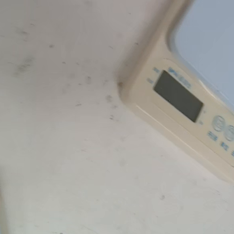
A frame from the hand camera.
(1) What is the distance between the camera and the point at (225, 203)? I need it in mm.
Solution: 263
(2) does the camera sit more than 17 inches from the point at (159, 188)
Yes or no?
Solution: no
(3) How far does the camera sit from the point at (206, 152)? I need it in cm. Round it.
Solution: 23
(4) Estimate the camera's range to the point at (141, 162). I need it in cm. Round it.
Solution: 23
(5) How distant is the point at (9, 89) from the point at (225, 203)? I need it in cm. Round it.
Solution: 22
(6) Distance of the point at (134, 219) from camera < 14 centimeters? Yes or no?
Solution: no
